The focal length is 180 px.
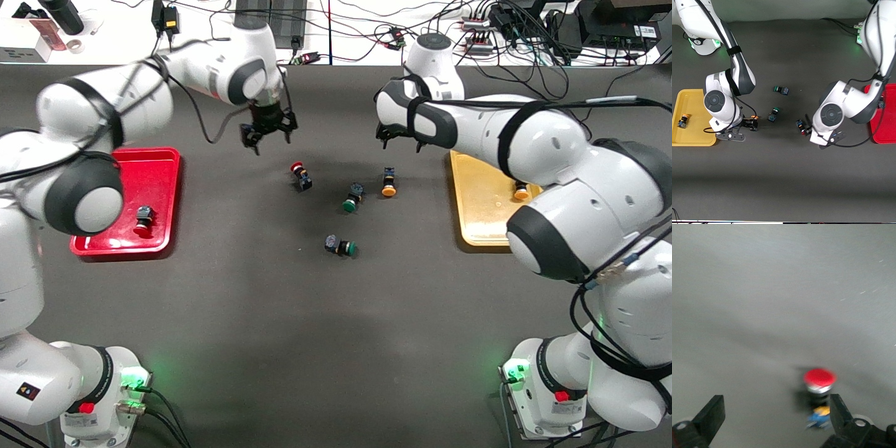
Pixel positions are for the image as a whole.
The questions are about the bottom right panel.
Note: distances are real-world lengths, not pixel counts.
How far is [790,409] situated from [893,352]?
168 millimetres

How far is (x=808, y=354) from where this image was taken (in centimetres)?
24.6

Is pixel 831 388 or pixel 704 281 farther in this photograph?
pixel 831 388

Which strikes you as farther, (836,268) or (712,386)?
(712,386)

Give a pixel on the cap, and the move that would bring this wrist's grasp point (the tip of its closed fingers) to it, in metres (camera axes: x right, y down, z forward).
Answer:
(819, 379), offset (0.051, -0.009, 0.066)

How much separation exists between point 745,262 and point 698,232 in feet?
0.211

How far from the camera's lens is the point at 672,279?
23.5 cm

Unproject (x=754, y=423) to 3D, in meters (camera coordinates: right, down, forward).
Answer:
(-0.046, 0.140, 0.287)

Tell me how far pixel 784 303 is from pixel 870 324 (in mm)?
113

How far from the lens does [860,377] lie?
0.248m

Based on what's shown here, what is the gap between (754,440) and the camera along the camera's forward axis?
297mm

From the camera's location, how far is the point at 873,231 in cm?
19.9

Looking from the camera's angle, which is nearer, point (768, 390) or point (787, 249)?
point (787, 249)

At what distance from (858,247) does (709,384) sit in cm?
27.2

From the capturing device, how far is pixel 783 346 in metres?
0.246

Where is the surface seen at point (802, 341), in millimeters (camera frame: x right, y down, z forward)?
(25, 8, 242)

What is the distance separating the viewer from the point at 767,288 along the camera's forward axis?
0.744 ft

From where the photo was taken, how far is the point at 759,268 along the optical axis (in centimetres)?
22.1
